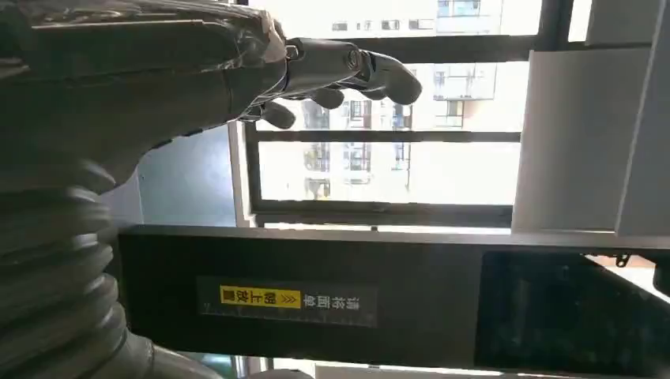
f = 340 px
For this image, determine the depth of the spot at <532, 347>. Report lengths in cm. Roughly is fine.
~34 cm

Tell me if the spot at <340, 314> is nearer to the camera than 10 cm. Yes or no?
no

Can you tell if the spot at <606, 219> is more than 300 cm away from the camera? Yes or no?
no

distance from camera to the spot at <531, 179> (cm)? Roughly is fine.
~190 cm

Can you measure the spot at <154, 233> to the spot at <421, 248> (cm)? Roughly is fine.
~28 cm

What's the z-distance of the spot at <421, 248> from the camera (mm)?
~334 mm

